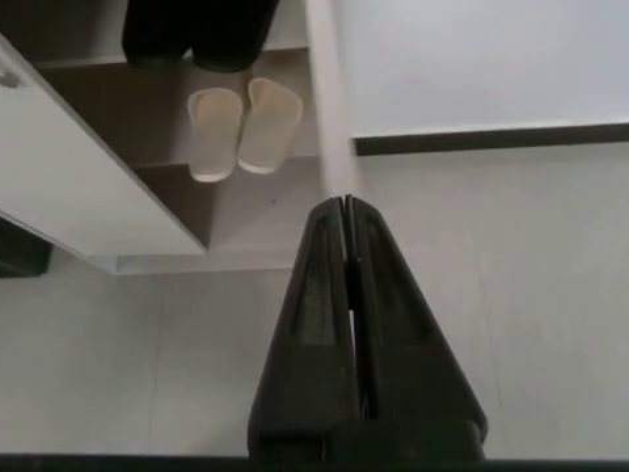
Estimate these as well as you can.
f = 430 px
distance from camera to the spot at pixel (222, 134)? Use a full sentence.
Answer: By my estimate, the spot at pixel (222, 134) is 29.6 inches from the camera.
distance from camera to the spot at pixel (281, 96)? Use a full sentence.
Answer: By my estimate, the spot at pixel (281, 96) is 30.3 inches from the camera.
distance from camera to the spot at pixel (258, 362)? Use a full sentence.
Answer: By my estimate, the spot at pixel (258, 362) is 43.4 inches from the camera.
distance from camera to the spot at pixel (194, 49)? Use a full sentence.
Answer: By my estimate, the spot at pixel (194, 49) is 19.3 inches from the camera.
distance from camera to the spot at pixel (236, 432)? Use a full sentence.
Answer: By my estimate, the spot at pixel (236, 432) is 41.4 inches from the camera.
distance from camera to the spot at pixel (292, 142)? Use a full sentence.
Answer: By my estimate, the spot at pixel (292, 142) is 30.0 inches from the camera.
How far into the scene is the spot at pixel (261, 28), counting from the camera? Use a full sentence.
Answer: The estimated depth of the spot at pixel (261, 28) from the camera is 19.4 inches.
